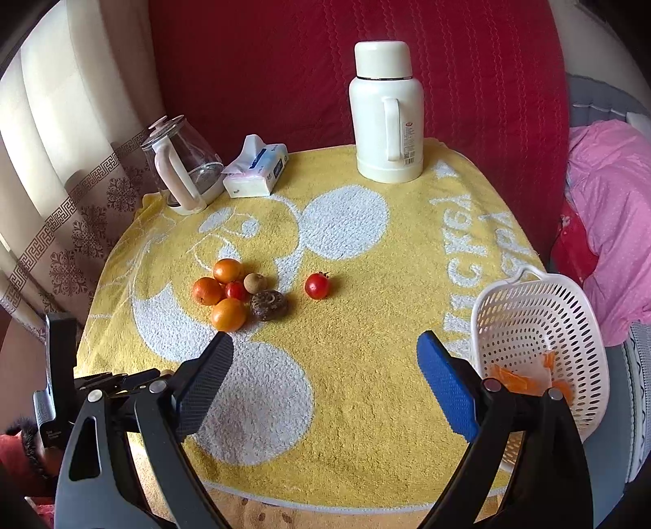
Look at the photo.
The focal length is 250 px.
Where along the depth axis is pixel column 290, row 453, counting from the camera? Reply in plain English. That's 18.9 centimeters.
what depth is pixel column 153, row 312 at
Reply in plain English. 32.7 centimeters.
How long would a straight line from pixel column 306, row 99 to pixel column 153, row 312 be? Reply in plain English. Around 82.6 centimeters, point to point.
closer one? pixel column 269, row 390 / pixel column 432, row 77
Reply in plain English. Pixel column 269, row 390 is in front.
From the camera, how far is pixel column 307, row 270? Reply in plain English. Roughly 32.4 centimeters.
